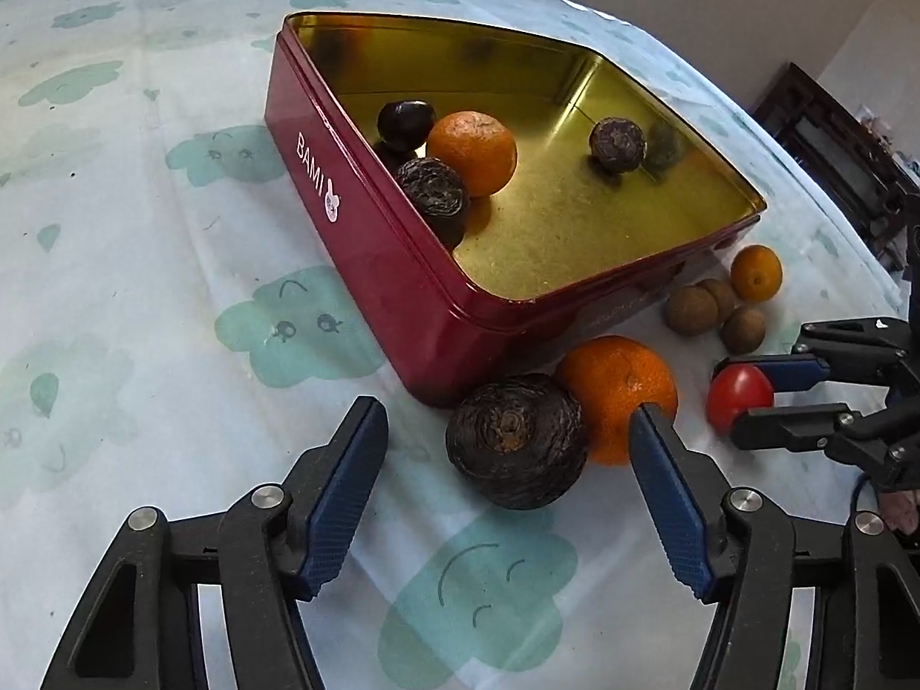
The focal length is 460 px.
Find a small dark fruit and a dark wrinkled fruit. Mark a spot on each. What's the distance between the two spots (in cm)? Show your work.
Small dark fruit: at (618, 141), depth ≈ 27.4 cm
Dark wrinkled fruit: at (514, 436), depth ≈ 11.3 cm
Gap across the image ≈ 14.8 cm
Depth gap = 27.4 - 11.3 = 16.1 cm
Distance = √(gap across the image² + depth gap²) = √(14.8² + 16.1²) = 21.9 cm
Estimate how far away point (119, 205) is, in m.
0.12
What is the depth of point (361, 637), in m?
0.08
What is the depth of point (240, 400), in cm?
10.9
